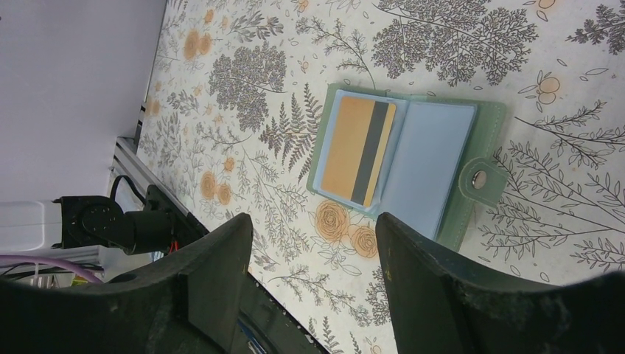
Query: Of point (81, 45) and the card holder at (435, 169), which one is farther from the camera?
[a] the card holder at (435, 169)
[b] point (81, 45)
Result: [b]
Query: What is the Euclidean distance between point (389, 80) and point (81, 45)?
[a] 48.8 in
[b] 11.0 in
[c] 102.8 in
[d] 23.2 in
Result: [d]
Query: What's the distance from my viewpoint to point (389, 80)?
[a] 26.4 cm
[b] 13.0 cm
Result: [a]
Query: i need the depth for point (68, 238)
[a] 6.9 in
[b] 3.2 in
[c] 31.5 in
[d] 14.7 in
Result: [d]
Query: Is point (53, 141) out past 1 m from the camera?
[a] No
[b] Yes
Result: [a]
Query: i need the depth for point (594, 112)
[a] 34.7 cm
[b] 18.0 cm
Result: [b]
